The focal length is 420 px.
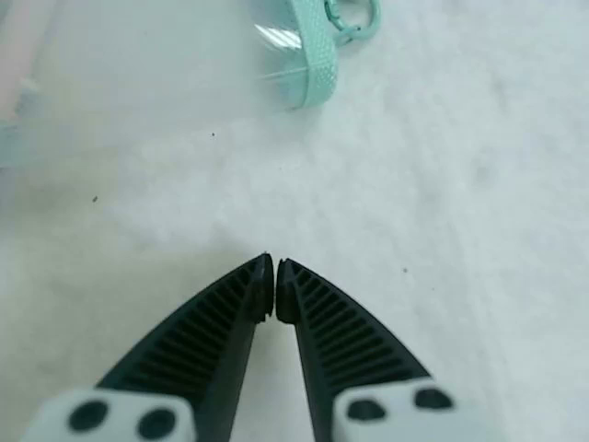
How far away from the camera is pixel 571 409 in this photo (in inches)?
6.67

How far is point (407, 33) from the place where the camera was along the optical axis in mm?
181

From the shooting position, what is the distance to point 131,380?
84mm

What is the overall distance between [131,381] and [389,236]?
116mm

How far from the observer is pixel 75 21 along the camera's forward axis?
0.559ft

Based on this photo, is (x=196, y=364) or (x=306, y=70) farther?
(x=306, y=70)

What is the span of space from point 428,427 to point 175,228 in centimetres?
11.9

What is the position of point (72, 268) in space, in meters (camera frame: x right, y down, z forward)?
(-0.083, 0.020, 0.161)

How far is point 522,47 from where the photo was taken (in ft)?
0.609

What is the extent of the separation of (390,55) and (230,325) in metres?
0.135

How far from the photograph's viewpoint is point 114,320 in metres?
0.159

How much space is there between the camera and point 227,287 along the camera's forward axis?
0.386 feet

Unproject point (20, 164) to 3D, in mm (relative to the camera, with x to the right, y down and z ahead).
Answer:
(-105, -20, 165)

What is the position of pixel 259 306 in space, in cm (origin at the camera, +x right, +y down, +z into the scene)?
(-0.9, 2.7, 12.3)

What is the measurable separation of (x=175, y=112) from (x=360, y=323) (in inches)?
4.49

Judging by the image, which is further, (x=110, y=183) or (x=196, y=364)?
(x=110, y=183)

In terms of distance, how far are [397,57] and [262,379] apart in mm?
144

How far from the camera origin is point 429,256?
17.2 centimetres

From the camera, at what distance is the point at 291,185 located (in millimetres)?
169

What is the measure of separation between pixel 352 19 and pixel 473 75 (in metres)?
0.057
